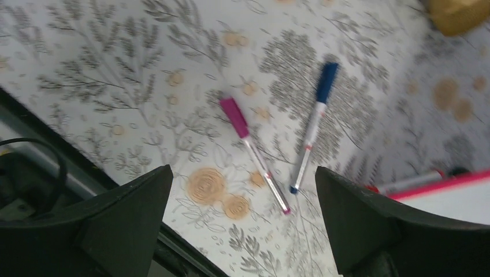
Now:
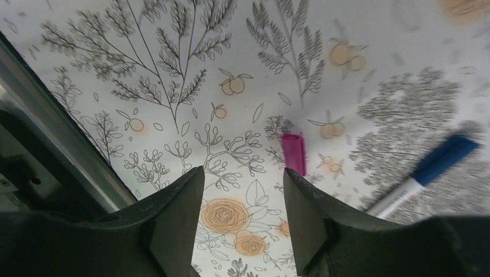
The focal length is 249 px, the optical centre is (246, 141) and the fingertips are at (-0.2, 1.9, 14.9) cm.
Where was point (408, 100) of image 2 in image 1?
[284, 53]
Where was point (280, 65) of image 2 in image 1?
[199, 56]
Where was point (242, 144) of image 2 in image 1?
[196, 118]
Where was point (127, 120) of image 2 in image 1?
[109, 128]
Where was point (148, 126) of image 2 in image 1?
[126, 127]
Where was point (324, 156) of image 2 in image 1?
[254, 108]
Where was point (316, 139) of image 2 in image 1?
[243, 98]
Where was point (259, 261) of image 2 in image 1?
[250, 220]
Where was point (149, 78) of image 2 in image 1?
[118, 92]
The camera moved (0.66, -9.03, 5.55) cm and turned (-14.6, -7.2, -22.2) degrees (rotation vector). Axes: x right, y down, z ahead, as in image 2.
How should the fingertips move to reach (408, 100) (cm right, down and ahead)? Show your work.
Same point in image 1: (284, 53)
Lens distortion: small
With the camera's turn undone = (284, 53) rotated by (14.6, 7.2, 22.2) degrees = (373, 2)
Parallax in y = 2 - 100 = -98 px
Pixels from centre = 2 - 141 = -139 px
Depth = (focal length × move down - pixels from centre × move ahead) / parallax = (249 × (-9.03) - (-139) × 5.55) / (-98) = (-2248.47 - (-771.45)) / (-98) = -1477.02 / (-98) = 15.1 cm
Right of the camera = (x - centre x) × depth / focal length = (408 - 246) × 15.1 / 249 = 9.8 cm
Down from the camera = (y - centre y) × depth / focal length = (100 - 141) × 15.1 / 249 = -2.5 cm
Offset = (right, down, depth) - fingertips = (9.8, -2.5, 15.1) - (-0.2, 1.9, 14.9) = (10.0, -4.4, 0.2) cm
If I closed now, would that point be between the fingertips? no
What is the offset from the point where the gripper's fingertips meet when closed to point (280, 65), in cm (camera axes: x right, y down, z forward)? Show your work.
Same point in image 1: (199, 56)
Lens distortion: small
With the camera's turn undone = (199, 56) rotated by (14.6, 7.2, 22.2) degrees = (279, -28)
Parallax in y = -28 - 65 = -93 px
Pixels from centre = -28 - 141 = -169 px
Depth = (focal length × move down - pixels from centre × move ahead) / parallax = (249 × (-9.03) - (-169) × 5.55) / (-93) = (-2248.47 - (-937.95)) / (-93) = -1310.52 / (-93) = 14.1 cm
Right of the camera = (x - centre x) × depth / focal length = (280 - 246) × 14.1 / 249 = 1.9 cm
Down from the camera = (y - centre y) × depth / focal length = (65 - 141) × 14.1 / 249 = -4.3 cm
Offset = (right, down, depth) - fingertips = (1.9, -4.3, 14.1) - (-0.2, 1.9, 14.9) = (2.1, -6.2, -0.8) cm
If I closed now, would that point be between the fingertips? no
